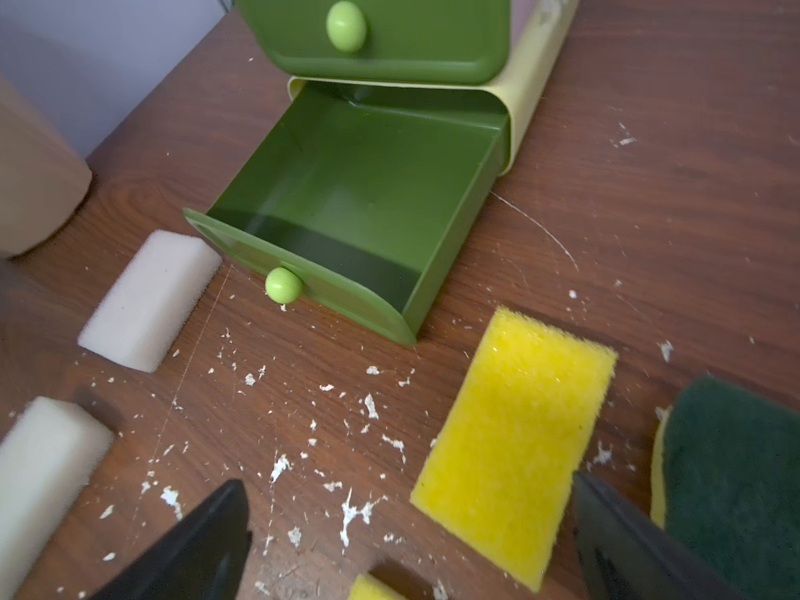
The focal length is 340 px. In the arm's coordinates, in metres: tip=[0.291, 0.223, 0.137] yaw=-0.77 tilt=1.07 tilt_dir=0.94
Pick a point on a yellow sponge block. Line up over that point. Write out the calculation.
Yellow sponge block: at (492, 487)
Where the gripper would land: (446, 521)
Error right in the picture ≈ 0.026 m
Error up in the picture ≈ 0.014 m
Picture right, in the arm's axes = (cos(yaw), sin(yaw)) = (cos(-0.77), sin(-0.77)) = (0.718, -0.696)
Picture up, in the arm's axes = (-sin(yaw), cos(yaw)) = (0.696, 0.718)
Move = error right × picture right + error up × picture up = 0.026 × (0.718, -0.696) + 0.014 × (0.696, 0.718) = (0.028, -0.008) m
Goal = tip + move = (0.291, 0.223) + (0.028, -0.008) = (0.319, 0.215) m
Length of the move = √(0.028² + (-0.008)²) = 0.029 m
Lined up before moving (within 0.02 m)? 0.029 ≥ 0.02, so no
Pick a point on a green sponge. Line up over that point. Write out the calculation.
Green sponge: at (762, 483)
Where the gripper would land: (446, 521)
Error right in the picture ≈ 0.142 m
Error up in the picture ≈ 0.012 m
Picture right, in the arm's axes = (cos(yaw), sin(yaw)) = (cos(-0.77), sin(-0.77)) = (0.718, -0.696)
Picture up, in the arm's axes = (-sin(yaw), cos(yaw)) = (0.696, 0.718)
Move = error right × picture right + error up × picture up = 0.142 × (0.718, -0.696) + 0.012 × (0.696, 0.718) = (0.110, -0.090) m
Goal = tip + move = (0.291, 0.223) + (0.110, -0.090) = (0.401, 0.133) m
Length of the move = √(0.110² + (-0.090)²) = 0.142 m
Lined up before moving (within 0.02 m)? 0.142 ≥ 0.02, so no
